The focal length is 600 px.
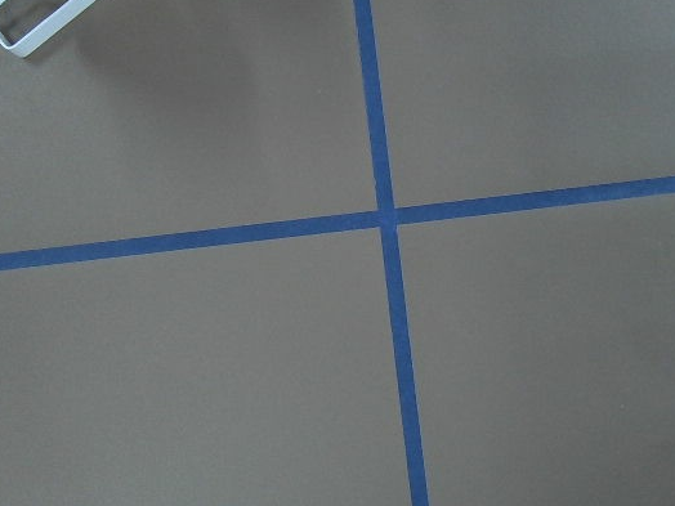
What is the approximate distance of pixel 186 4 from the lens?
0.362 metres

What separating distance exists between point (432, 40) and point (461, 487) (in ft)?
0.872

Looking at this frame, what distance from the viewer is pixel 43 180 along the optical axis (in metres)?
0.363

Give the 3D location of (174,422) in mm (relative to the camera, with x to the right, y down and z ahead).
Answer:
(-96, 101, 358)

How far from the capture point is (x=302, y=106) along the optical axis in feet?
1.174

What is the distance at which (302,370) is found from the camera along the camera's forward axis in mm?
355

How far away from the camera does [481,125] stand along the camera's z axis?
0.353 meters

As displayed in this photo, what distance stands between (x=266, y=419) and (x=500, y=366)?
142 mm

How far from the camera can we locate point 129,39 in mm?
363

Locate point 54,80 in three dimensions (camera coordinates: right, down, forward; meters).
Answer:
(-0.168, -0.102, 0.364)

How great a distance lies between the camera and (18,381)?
1.187 feet

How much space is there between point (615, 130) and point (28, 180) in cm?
34.9

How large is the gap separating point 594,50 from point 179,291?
284mm

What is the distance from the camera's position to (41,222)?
1.191 ft

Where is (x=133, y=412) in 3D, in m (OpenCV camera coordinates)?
(-0.121, 0.095, 0.359)

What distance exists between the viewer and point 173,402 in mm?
358

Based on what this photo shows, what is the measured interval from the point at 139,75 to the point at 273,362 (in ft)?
0.617

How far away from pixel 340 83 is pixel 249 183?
81 mm
